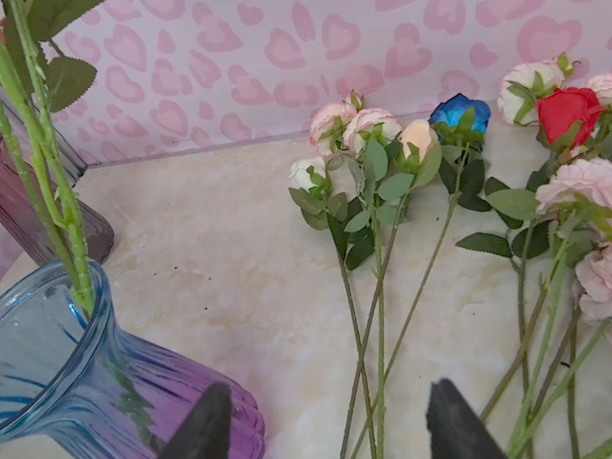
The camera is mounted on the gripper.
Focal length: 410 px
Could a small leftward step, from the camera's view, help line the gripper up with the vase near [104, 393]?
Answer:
yes
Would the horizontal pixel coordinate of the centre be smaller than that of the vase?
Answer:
no
